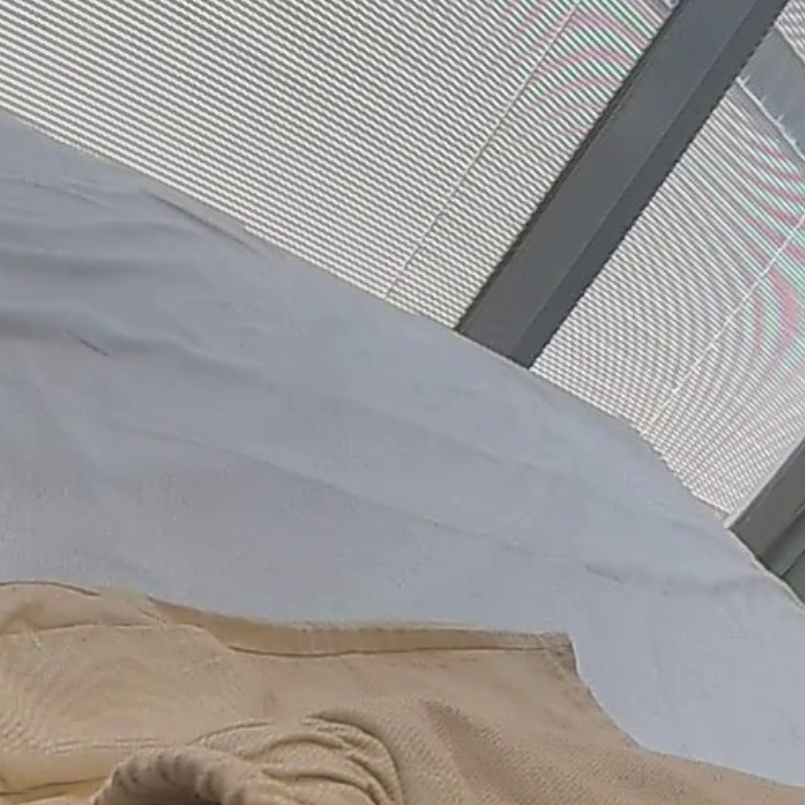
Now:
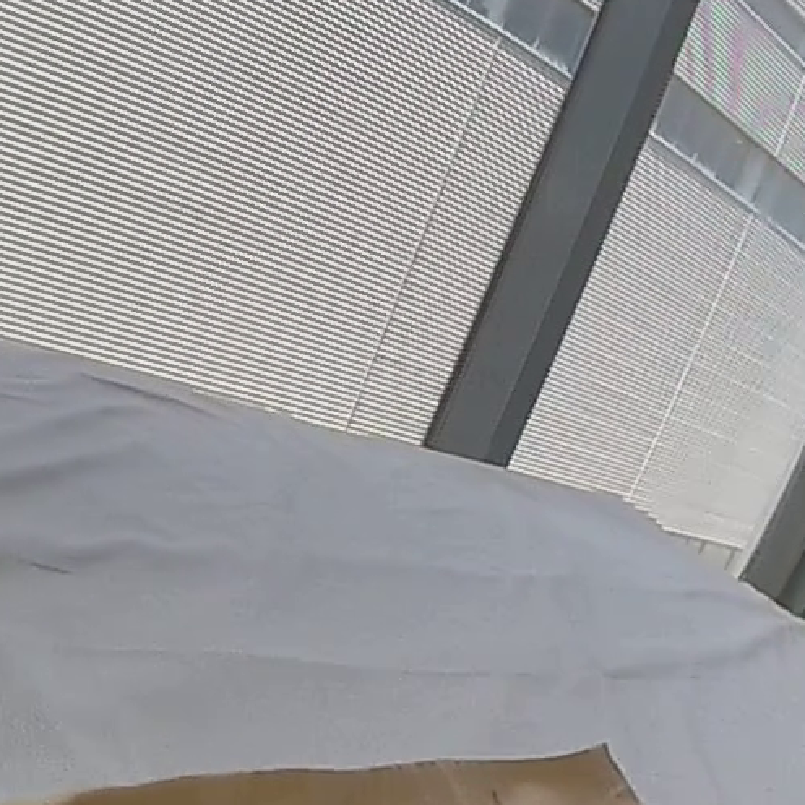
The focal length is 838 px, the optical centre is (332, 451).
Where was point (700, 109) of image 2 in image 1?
[794, 71]
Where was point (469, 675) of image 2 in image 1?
[460, 532]
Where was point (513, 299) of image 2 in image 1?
[569, 209]
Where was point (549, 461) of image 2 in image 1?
[571, 374]
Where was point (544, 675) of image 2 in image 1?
[528, 551]
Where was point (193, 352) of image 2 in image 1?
[249, 196]
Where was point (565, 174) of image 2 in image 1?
[646, 98]
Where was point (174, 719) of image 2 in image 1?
[192, 499]
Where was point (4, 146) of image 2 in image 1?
out of view
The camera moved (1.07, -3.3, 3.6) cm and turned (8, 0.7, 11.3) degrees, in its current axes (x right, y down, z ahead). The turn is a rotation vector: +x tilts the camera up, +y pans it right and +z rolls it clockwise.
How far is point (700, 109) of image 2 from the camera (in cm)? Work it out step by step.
Same point in image 1: (794, 71)
Lens distortion: too large to triangulate
Estimated depth ~ 147.1 cm
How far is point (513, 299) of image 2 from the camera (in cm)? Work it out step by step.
Same point in image 1: (569, 209)
Lens distortion: too large to triangulate
Estimated depth ~ 147.4 cm
